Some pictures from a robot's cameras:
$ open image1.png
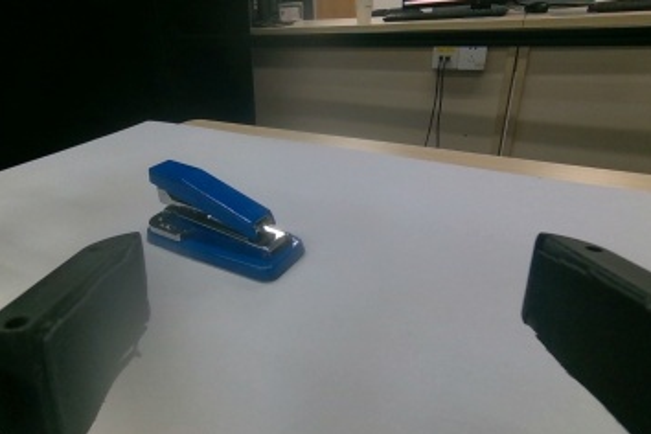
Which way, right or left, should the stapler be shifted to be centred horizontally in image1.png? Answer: right
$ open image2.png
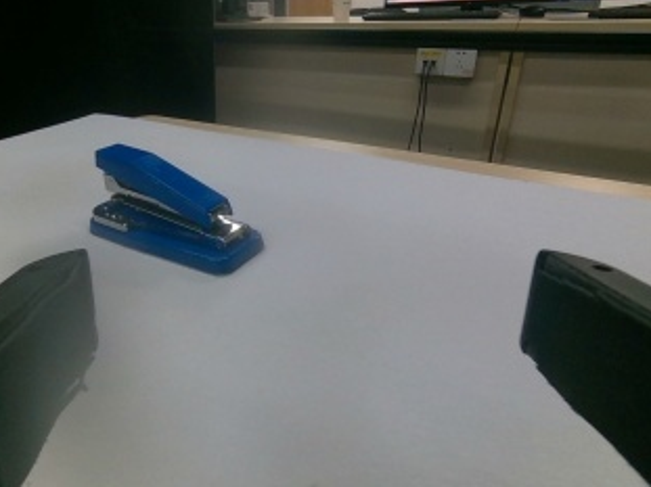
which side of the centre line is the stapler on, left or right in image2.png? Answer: left
